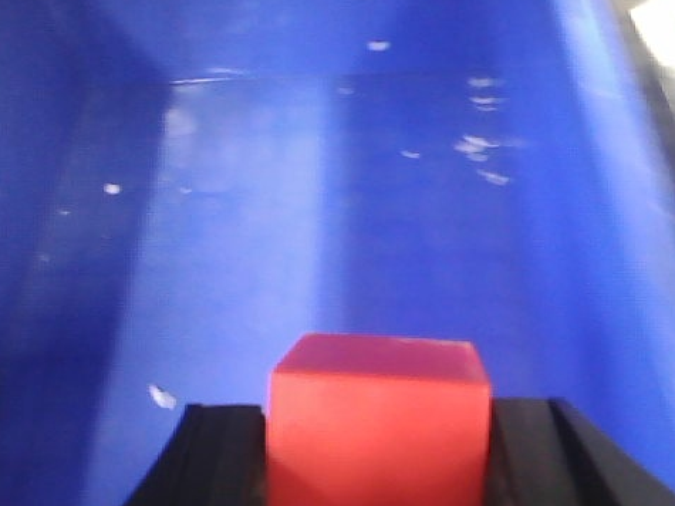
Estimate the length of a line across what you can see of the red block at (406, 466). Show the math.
Physical size ≈ 3.2 cm
Edge pixels: (267, 458), (484, 471)
Apparent size = √((484 - 267)² + (471 - 458)²) = 217 px
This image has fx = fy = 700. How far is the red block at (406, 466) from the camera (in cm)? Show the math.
Depth = focal length × physical size / apparent size = 700 × 3.2 / 217 = 10.3 cm
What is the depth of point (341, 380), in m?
0.102
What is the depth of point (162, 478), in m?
0.090
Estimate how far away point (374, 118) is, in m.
0.527
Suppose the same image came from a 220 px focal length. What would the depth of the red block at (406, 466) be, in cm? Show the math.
Depth = focal length × physical size / apparent size = 220 × 3.2 / 217 = 3.2 cm
